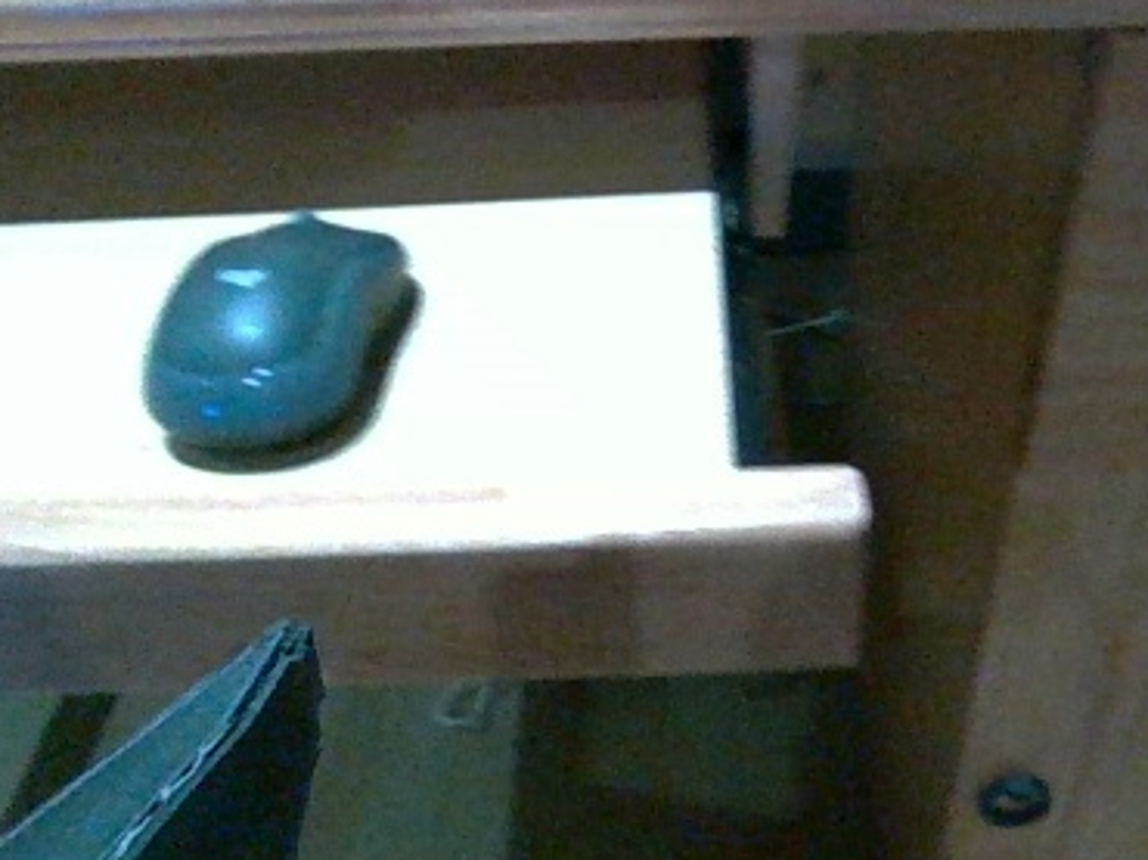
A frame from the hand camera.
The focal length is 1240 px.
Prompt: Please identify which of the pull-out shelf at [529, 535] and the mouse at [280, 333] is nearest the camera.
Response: Comparing the pull-out shelf at [529, 535] and the mouse at [280, 333], the smaller distance from the camera belongs to the pull-out shelf.

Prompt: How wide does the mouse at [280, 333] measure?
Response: Edge to edge, the mouse at [280, 333] spans 5.4 cm.

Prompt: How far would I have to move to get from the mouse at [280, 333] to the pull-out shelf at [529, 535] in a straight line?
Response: The actual distance between the mouse at [280, 333] and the pull-out shelf at [529, 535] is close to 9.0 cm.

